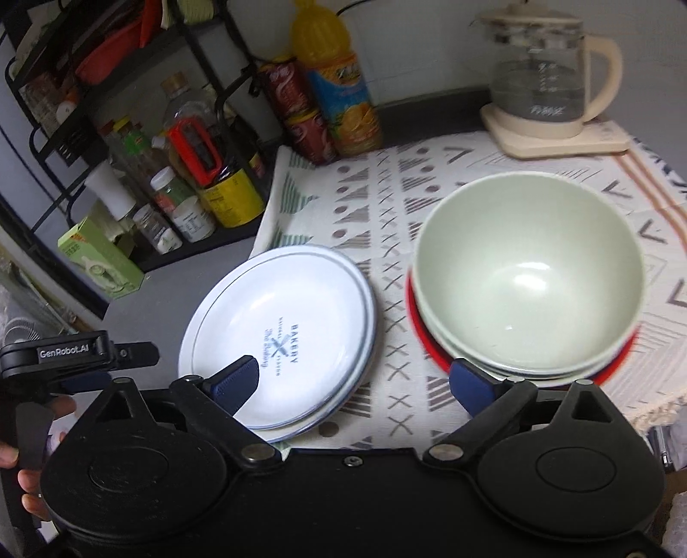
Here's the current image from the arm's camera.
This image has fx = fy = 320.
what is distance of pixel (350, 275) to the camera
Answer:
approximately 11.5 in
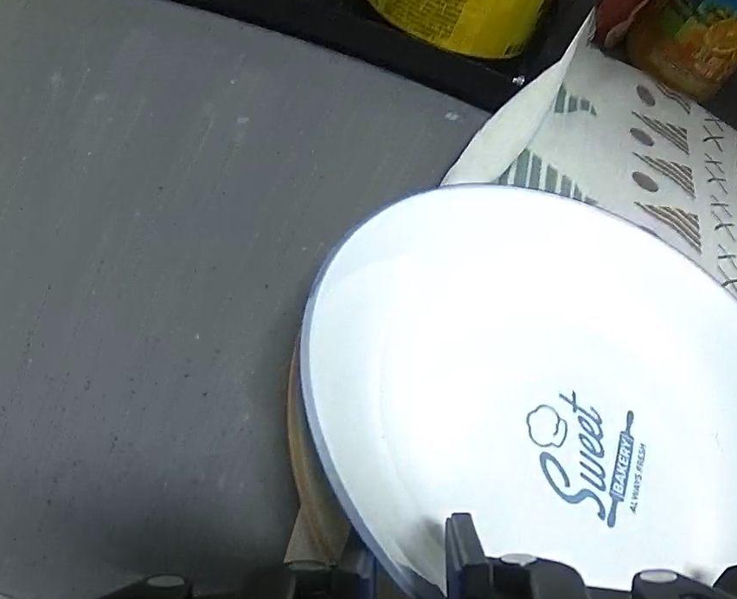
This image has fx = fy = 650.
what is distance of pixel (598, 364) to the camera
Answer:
approximately 8.7 in
